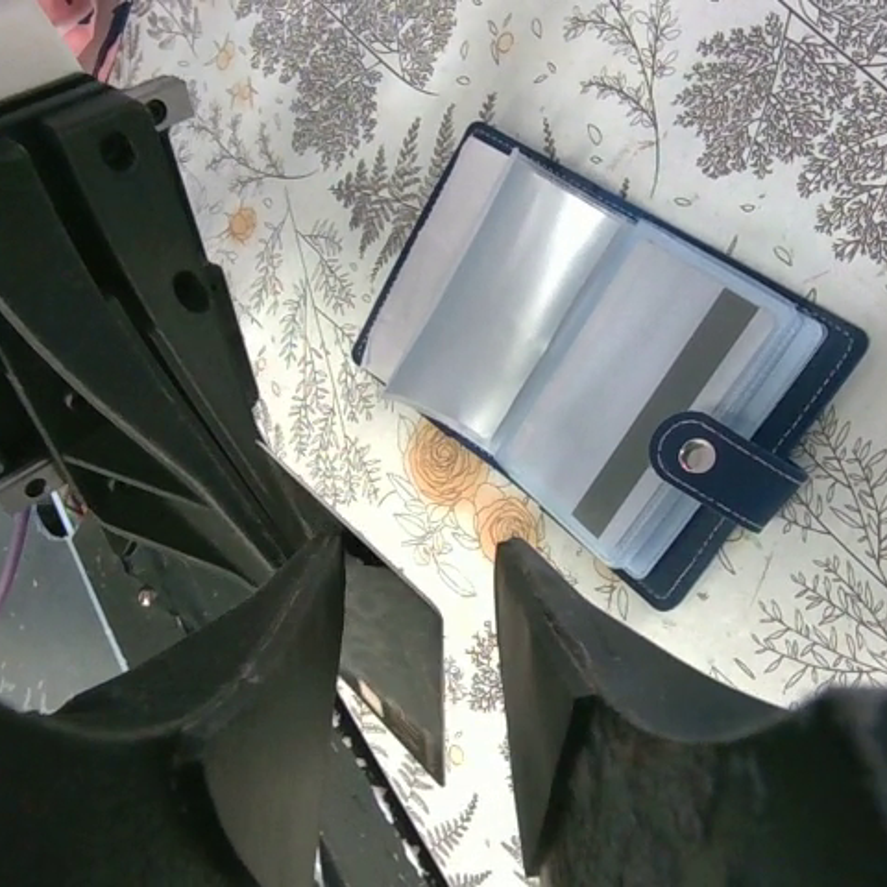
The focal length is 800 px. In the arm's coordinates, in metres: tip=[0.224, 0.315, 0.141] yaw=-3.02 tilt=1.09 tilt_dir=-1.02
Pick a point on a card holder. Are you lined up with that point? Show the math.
Card holder: pixel (712, 435)
Spot straight below the gripper: (684, 530)
Gap right in the picture ~ 0.018 m
Gap up in the picture ~ 0.027 m
Picture right, in the arm's axes = (cos(yaw), sin(yaw)) = (cos(-3.02), sin(-3.02)) = (-0.993, -0.121)
Picture up, in the arm's axes = (-sin(yaw), cos(yaw)) = (0.121, -0.993)
Move = gap right * picture right + gap up * picture up = 0.018 * (-0.993, -0.121) + 0.027 * (0.121, -0.993) = (-0.015, -0.029) m
Target = tip + move = (0.224, 0.315) + (-0.015, -0.029) = (0.209, 0.286) m
Length of the move = sqrt((-0.015)**2 + (-0.029)**2) = 0.033 m
Lined up (within 0.02 m)? 0.033 >= 0.02, so no
